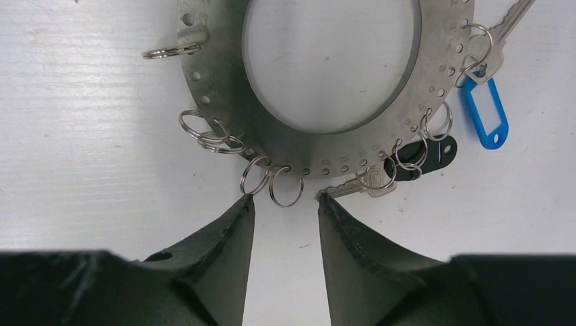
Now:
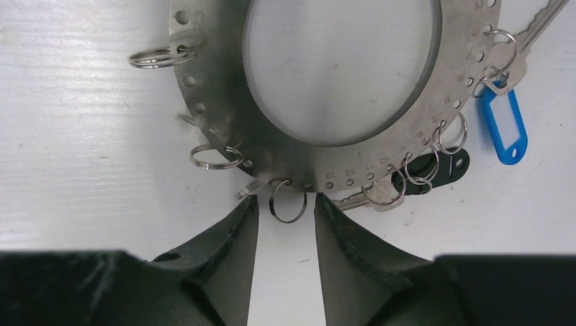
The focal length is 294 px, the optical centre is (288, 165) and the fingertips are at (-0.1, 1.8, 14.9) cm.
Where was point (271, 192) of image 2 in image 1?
[271, 178]
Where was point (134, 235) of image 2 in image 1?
[144, 220]
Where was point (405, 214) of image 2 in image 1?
[398, 200]
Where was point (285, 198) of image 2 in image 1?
[284, 182]
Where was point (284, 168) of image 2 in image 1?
[283, 156]
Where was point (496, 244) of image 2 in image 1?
[489, 230]
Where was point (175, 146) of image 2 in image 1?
[182, 135]
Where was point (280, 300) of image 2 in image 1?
[282, 285]
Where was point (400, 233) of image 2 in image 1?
[395, 219]
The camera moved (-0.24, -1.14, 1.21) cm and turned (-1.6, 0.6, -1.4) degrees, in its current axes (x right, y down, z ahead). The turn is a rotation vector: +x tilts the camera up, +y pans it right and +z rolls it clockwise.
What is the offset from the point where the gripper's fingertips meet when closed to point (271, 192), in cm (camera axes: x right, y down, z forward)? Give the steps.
In image 1: (271, 178)
Lens distortion: small
Corrected for the turn = (271, 178) rotated by (1.6, -0.6, 1.4) degrees = (268, 169)
Parallax in y = 169 − 192 = -23 px
Pixels from centre = 169 − 165 = 4 px
Depth = (focal length × move down − pixels from centre × move ahead) / parallax = (294 × (-1.14) − 4 × 1.21) / (-23) = (-335.16 − 4.84) / (-23) = -340 / (-23) = 14.8 cm
Right of the camera = (x − centre x) × depth / focal length = (271 − 288) × 14.8 / 294 = -0.9 cm
Down from the camera = (y − centre y) × depth / focal length = (192 − 165) × 14.8 / 294 = 1.4 cm
Offset = (right, down, depth) − fingertips = (-0.9, 1.4, 14.8) − (-0.1, 1.8, 14.9) = (-0.8, -0.4, -0.1) cm
Between the fingers? yes
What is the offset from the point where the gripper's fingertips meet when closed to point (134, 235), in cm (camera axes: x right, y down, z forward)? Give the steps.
In image 1: (144, 220)
Lens distortion: small
Corrected for the turn = (144, 220) rotated by (1.6, -0.6, 1.4) degrees = (140, 208)
Parallax in y = 208 − 235 = -27 px
Pixels from centre = 208 − 165 = 43 px
Depth = (focal length × move down − pixels from centre × move ahead) / parallax = (294 × (-1.14) − 43 × 1.21) / (-27) = (-335.16 − 52.03) / (-27) = -387.19 / (-27) = 14.3 cm
Right of the camera = (x − centre x) × depth / focal length = (134 − 288) × 14.3 / 294 = -7.5 cm
Down from the camera = (y − centre y) × depth / focal length = (235 − 165) × 14.3 / 294 = 3.4 cm
Offset = (right, down, depth) − fingertips = (-7.5, 3.4, 14.3) − (-0.1, 1.8, 14.9) = (-7.4, 1.6, -0.6) cm
Between the fingers? no
